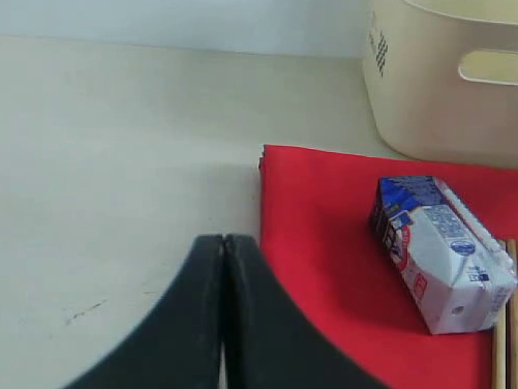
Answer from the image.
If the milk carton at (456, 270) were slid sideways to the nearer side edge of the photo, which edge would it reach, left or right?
Right
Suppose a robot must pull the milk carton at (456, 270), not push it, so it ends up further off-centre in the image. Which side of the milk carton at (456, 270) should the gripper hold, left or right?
Right
